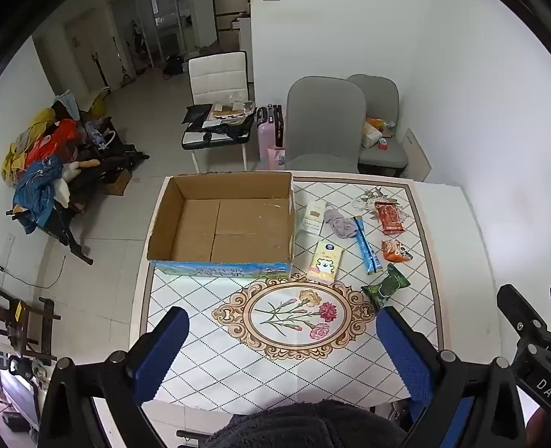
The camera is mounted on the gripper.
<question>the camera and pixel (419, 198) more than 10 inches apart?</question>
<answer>Yes</answer>
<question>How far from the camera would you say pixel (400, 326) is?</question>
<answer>8.2 centimetres</answer>
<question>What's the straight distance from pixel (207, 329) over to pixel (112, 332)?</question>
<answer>116.9 centimetres</answer>
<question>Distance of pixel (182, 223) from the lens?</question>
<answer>62.0 centimetres</answer>
